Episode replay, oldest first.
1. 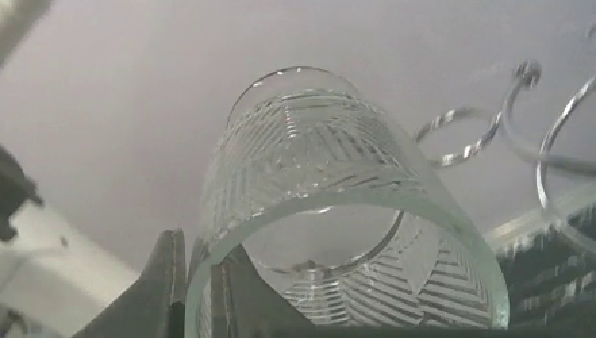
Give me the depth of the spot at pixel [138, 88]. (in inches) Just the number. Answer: 25.7
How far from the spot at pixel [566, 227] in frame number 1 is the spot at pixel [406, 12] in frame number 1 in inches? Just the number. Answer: 10.6
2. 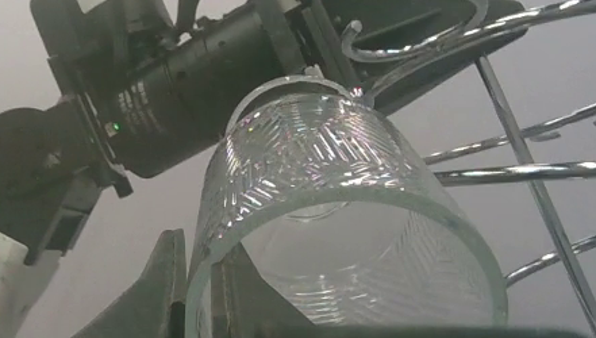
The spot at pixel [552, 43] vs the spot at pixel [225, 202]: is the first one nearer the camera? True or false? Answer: false
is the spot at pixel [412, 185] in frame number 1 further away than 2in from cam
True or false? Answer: true
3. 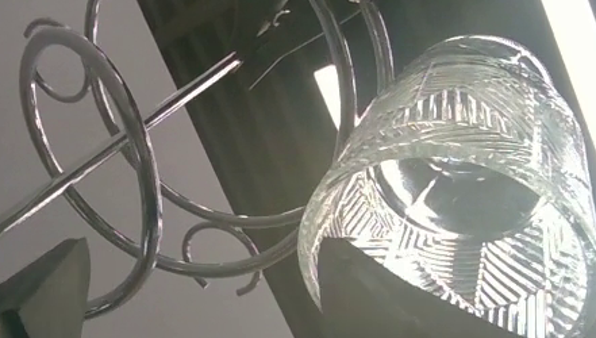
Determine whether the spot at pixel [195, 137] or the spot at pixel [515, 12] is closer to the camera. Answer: spot at pixel [195, 137]
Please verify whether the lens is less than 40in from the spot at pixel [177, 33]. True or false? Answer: false
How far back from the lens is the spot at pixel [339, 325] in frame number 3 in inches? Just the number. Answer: 5.2
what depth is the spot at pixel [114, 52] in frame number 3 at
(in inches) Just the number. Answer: 33.0
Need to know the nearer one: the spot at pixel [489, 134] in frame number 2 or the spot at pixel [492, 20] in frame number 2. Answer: spot at pixel [492, 20] in frame number 2
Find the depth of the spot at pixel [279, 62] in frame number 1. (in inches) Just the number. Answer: 25.8
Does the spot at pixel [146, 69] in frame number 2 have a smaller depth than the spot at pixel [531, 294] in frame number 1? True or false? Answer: true
